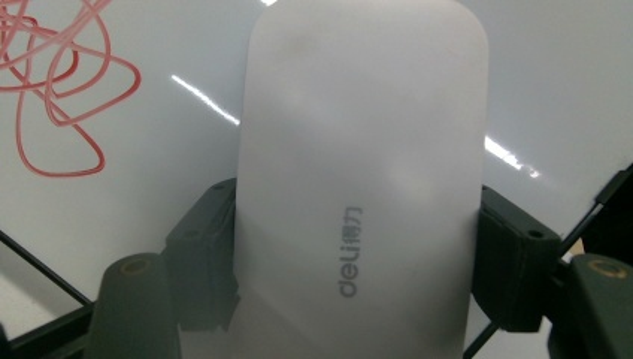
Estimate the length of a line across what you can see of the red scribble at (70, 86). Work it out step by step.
Physical span ≈ 5.3 cm
Edges: (70, 26), (70, 177)
Apparent span = 177 - 26 = 151 px
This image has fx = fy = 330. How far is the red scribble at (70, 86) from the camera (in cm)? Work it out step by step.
Depth = focal length · physical span / apparent span = 330 · 5.3 / 151 = 11.6 cm
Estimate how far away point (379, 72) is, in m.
0.077
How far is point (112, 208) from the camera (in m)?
0.116
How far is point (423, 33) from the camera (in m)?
0.079
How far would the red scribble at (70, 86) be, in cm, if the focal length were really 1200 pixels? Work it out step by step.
Depth = focal length · physical span / apparent span = 1200 · 5.3 / 151 = 42.1 cm
